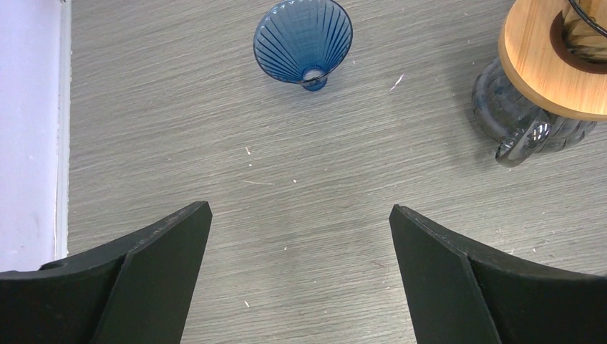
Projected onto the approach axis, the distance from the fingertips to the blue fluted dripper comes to 23.5 cm.
